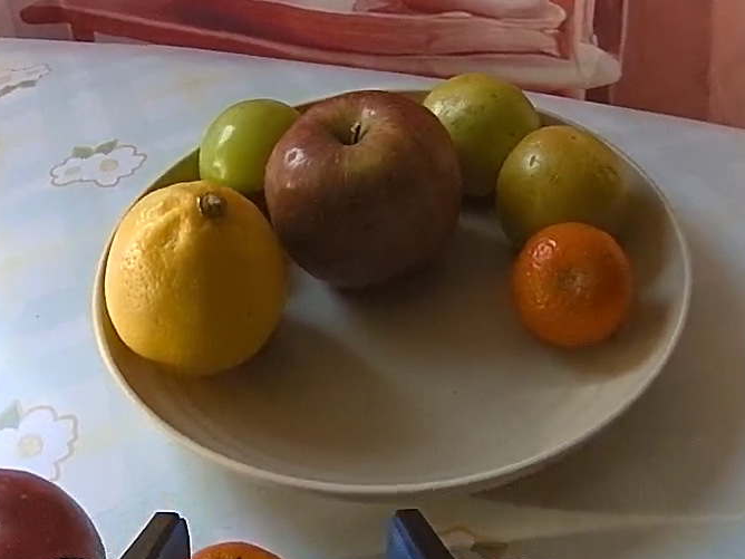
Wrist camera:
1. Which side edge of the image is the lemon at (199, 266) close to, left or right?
left
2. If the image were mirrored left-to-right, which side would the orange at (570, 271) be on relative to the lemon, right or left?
left
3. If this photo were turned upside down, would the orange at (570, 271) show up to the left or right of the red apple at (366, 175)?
left
